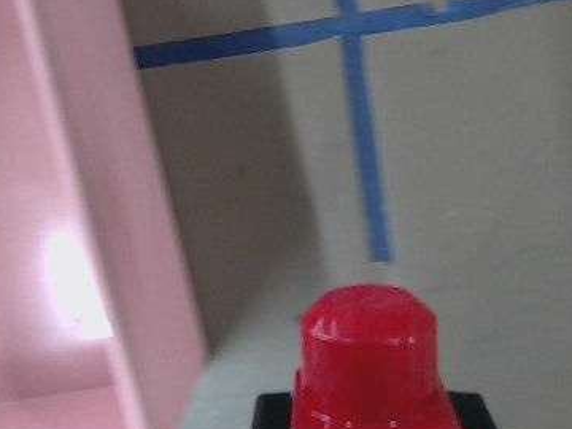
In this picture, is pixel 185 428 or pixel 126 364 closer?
pixel 126 364

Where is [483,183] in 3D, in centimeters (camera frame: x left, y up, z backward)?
(-8.4, 1.3, -31.2)

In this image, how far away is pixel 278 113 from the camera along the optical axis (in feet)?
1.05

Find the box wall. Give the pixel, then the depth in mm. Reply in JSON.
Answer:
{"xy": [75, 108], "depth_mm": 249}

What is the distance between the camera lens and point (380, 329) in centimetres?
13.6

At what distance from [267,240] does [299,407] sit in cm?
19.1

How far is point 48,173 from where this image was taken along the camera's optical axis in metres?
0.34

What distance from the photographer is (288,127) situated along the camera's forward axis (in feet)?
1.05

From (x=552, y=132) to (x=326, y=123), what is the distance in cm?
9.5

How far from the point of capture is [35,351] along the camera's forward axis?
1.175 ft

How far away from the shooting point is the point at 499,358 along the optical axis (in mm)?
325

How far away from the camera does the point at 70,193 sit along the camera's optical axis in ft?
0.78

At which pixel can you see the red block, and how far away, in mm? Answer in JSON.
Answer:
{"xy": [371, 401], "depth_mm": 136}

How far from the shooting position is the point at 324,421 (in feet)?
0.45

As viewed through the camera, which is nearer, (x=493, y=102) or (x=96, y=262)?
(x=96, y=262)

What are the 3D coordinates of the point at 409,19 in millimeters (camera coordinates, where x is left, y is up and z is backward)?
(-52, 82, -305)

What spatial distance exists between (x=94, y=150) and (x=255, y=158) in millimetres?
87

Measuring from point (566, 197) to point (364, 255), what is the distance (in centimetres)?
8.9

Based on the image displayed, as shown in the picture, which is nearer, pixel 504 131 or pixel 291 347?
pixel 504 131
